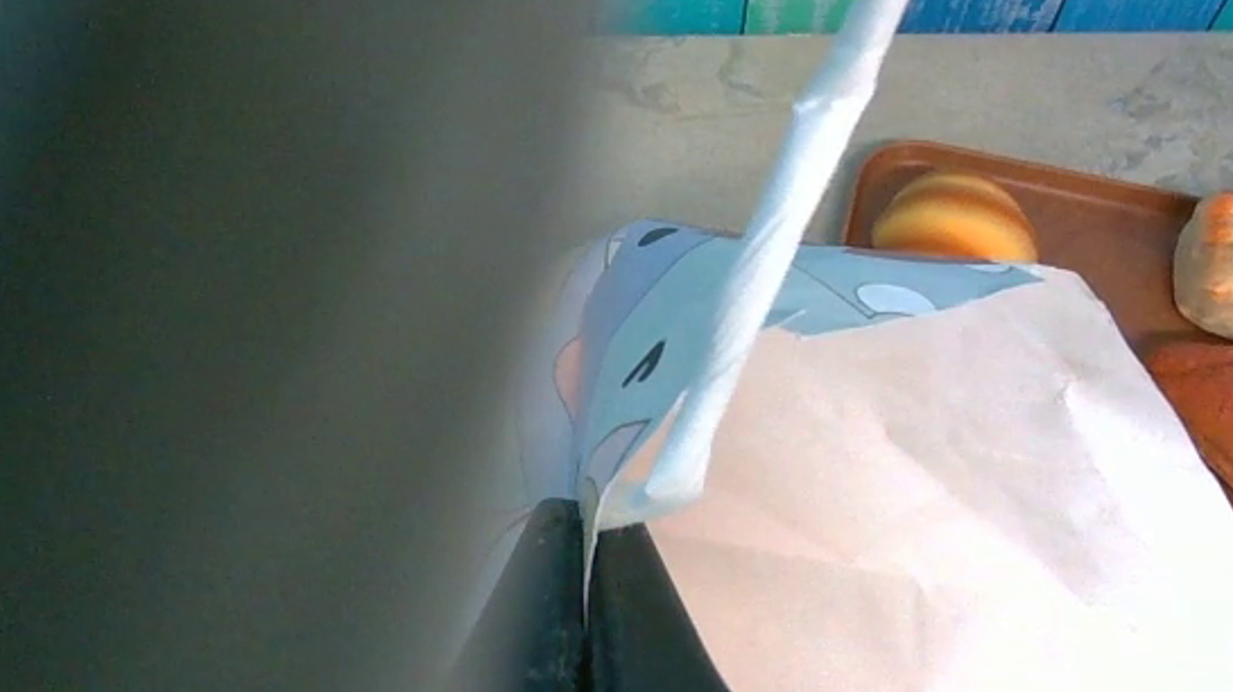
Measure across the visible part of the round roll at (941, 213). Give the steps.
Real size: about 5.9 cm
Endpoints: (885, 209), (1027, 221)
Size in pixels = sqrt((1027 - 885)^2 + (221 - 209)^2) = 143 px
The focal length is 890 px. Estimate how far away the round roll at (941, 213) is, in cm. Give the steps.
Depth = focal length * real size / size in pixels = 890 * 5.9 / 143 = 36.7 cm
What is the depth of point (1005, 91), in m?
0.494
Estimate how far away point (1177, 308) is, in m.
0.391
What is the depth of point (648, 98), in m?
0.499
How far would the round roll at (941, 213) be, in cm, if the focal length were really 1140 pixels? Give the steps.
Depth = focal length * real size / size in pixels = 1140 * 5.9 / 143 = 47.0 cm
